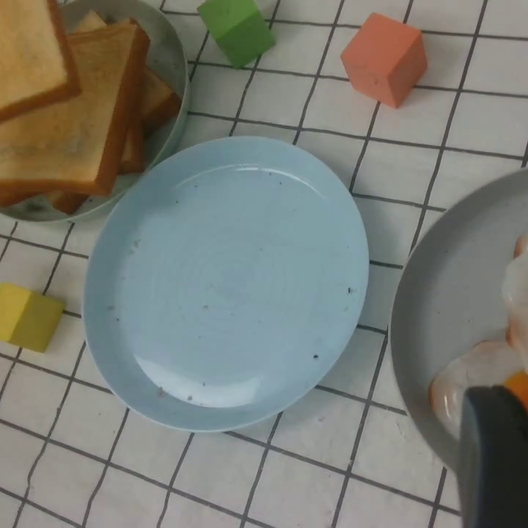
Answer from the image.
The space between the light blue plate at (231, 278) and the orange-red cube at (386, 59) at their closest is 53 millimetres.
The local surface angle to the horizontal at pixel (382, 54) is 1 degree.
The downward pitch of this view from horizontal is 60 degrees.
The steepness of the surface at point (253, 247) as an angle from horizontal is 2 degrees.
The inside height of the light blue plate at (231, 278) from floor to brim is 16 millimetres.
